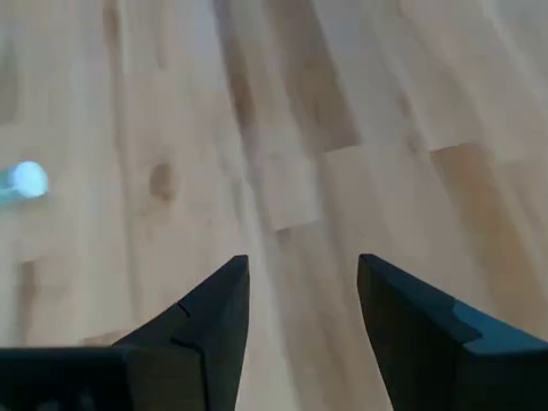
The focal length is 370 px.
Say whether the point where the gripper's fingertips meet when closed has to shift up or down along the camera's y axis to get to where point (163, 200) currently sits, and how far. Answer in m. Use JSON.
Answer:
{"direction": "up", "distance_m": 0.023}

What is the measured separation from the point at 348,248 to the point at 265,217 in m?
0.061

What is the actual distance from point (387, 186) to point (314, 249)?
0.224ft

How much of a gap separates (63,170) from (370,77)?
254 millimetres

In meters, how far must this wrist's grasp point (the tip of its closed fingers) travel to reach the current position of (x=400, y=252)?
0.150

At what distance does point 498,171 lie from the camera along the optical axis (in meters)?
0.253

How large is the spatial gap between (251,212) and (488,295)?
161 mm

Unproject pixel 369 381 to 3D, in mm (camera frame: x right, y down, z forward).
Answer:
(56, 105, 216)

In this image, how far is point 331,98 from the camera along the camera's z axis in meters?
0.287

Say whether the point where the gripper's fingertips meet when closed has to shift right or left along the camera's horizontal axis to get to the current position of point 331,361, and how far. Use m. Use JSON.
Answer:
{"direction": "right", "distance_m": 0.024}

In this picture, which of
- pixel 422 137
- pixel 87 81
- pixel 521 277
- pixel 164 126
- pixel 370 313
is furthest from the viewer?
pixel 87 81

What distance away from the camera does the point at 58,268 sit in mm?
260

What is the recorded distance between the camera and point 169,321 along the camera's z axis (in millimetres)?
66

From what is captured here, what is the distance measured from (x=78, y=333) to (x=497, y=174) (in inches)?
11.99

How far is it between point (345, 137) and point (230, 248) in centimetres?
11.7

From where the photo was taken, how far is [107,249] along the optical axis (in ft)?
0.859

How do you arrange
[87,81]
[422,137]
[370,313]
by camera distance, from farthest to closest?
[87,81] > [422,137] > [370,313]

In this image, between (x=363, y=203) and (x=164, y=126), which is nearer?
(x=363, y=203)

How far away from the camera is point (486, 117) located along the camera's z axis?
0.268m

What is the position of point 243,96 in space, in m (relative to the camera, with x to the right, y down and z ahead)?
(-0.024, -0.088, 0.296)

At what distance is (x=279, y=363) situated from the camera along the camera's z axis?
225 millimetres

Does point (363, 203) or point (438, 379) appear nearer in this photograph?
point (438, 379)

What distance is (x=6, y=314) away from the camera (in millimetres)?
252

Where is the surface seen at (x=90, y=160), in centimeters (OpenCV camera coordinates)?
(-14.5, -3.6, 29.0)

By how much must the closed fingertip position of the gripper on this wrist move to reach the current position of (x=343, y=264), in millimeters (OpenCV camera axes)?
(35, 20, 133)

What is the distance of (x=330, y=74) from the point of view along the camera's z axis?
0.295 metres
